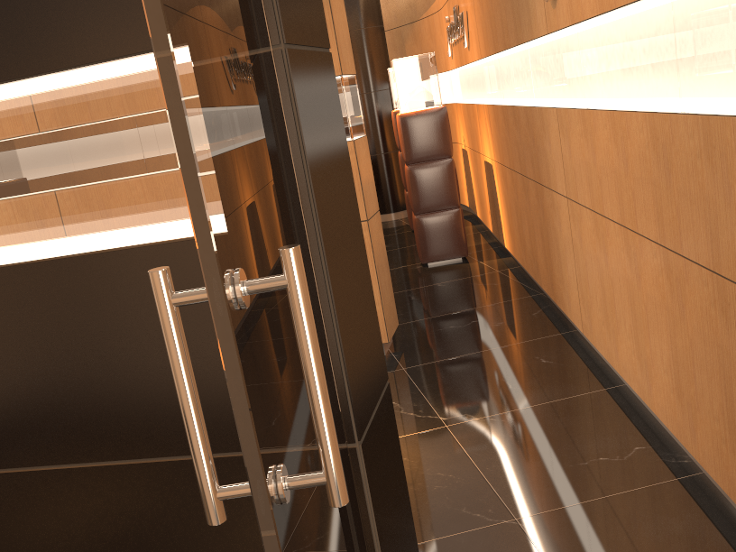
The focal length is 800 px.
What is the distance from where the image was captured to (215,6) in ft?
3.45

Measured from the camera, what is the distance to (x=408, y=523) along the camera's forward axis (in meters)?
2.19

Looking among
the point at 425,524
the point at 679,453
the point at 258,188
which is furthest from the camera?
the point at 679,453

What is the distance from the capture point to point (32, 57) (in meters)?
1.72

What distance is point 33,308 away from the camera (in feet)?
6.14

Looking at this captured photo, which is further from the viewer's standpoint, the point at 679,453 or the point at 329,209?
the point at 679,453

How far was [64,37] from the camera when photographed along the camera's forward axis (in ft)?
5.56

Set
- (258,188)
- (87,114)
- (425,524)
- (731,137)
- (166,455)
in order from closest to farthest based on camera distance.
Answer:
(258,188) → (87,114) → (166,455) → (731,137) → (425,524)

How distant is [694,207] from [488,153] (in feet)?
16.8

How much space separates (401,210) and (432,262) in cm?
343

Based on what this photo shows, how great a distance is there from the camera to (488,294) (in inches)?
255

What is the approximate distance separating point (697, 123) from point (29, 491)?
2.25 metres

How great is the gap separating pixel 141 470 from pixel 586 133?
113 inches

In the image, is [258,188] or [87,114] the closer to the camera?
[258,188]

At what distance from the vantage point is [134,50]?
1.67 metres

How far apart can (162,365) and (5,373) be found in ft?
1.37

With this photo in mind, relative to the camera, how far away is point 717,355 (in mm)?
2742

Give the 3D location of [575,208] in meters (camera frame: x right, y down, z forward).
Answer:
(1.15, -0.37, 4.49)

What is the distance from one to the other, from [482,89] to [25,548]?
627 centimetres

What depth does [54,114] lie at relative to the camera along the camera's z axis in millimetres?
1746

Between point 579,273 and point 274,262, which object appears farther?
point 579,273

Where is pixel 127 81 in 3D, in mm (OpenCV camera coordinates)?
(-513, -414, 1696)

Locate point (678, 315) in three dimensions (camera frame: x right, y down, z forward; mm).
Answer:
(1179, 149, 3065)
